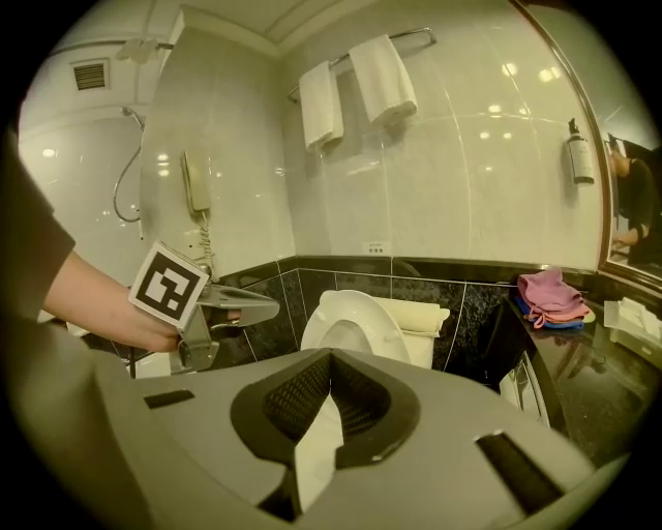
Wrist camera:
- Guess how far the point at (345,341) is from the lens. Report lengths in m. Roughly is fine. Tell me briefly.
- The camera is 0.42 m from the point at (345,341).
- Quick one: depth of the point at (443,166)? Report lengths in m. Roughly is fine. Tell me briefly.
- Estimated at 0.32 m.
- If I'm looking through this camera, how far away is the point at (229,334)? Report lengths in m. Roughly is fine. Tell me briefly.
- About 0.18 m from the camera.
- Could you estimate how far the point at (234,159) is from the camera? Report lengths in m. Roughly is fine. Tell me briefly.
- The point at (234,159) sits about 0.46 m away.
- Relative to the camera, is the point at (450,258) nearer than the point at (326,269)?
- Yes
- How far would I have to move to get from the point at (229,334) to the point at (326,269) in a straight line? Report lengths in m. Roughly is fine. Tell me briefly.
- They're about 0.50 m apart.
- Distance from the point at (234,159) to the point at (244,150)? Report lengths in m. Roughly is fine. Tell me briefly.
- That's roughly 0.07 m.
- Work out how far the point at (244,150) is from the camera's viewpoint. Report lengths in m. Roughly is fine. Tell me briefly.
- 0.48 m.
